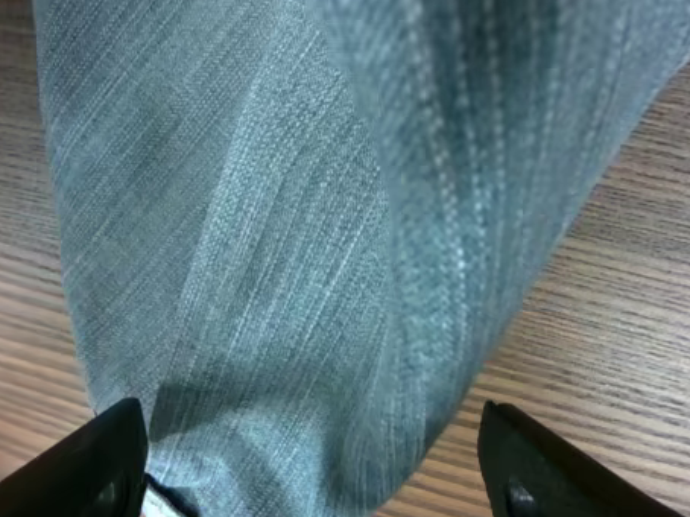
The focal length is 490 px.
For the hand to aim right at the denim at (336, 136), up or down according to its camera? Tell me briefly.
It has to go up to point at the denim at (336, 136).

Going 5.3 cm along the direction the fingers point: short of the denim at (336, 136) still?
nope

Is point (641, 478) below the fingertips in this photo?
Yep.

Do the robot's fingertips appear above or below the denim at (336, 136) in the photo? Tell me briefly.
The robot's fingertips appear below the denim at (336, 136) in the photo.

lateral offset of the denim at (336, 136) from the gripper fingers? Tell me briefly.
0.3 cm right, roughly.

